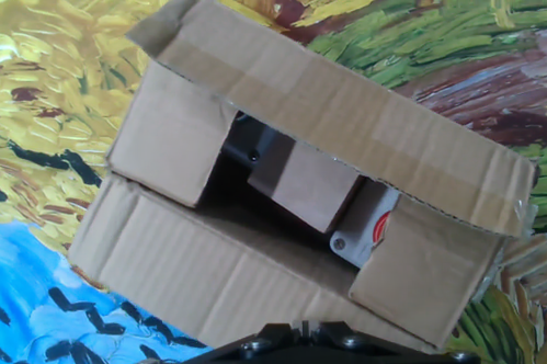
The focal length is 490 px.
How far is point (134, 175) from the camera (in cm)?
27.2
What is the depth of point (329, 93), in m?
0.250
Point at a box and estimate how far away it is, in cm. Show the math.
Position in the image: (227, 275)
Endpoints: (122, 128), (466, 301)
Size in pixels = √((466 − 122)² + (301 − 128)²) = 385 px
Real size ≈ 20.6 cm
Distance from the camera = focal length × real size / size in pixels = 490 × 20.6 / 385 = 26.2 cm
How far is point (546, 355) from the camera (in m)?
0.391
